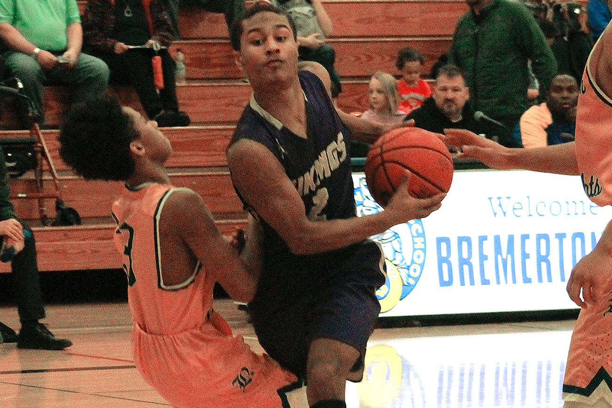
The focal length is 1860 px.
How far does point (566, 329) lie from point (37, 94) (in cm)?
474

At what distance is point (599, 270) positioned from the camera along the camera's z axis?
4.11 m

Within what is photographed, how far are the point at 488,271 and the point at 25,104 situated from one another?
3.92 meters

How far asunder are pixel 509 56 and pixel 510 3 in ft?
1.38

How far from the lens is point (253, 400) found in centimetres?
579

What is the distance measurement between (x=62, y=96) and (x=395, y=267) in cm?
473

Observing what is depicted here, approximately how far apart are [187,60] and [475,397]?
9598 millimetres

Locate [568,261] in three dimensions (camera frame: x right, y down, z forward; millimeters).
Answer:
(1738, 381, 12320)

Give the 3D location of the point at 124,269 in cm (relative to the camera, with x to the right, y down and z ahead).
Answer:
(-59, 21, 604)

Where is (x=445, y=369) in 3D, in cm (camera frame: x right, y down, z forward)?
(71, 85, 955)

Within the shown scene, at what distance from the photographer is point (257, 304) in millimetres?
5969

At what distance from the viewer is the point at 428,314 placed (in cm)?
1206

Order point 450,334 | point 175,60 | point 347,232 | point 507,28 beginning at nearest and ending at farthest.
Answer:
1. point 347,232
2. point 450,334
3. point 507,28
4. point 175,60

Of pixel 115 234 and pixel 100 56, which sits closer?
pixel 115 234

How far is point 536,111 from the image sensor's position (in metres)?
13.5

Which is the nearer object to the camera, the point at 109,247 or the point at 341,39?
the point at 109,247

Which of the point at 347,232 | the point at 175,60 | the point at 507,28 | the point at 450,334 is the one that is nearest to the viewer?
the point at 347,232

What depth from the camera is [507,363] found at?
981 cm

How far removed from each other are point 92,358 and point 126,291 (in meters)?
5.08

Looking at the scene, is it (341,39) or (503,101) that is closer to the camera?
(503,101)

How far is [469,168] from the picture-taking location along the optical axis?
12180 mm

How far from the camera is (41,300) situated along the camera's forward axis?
38.0 feet

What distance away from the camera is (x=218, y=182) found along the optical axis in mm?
15344
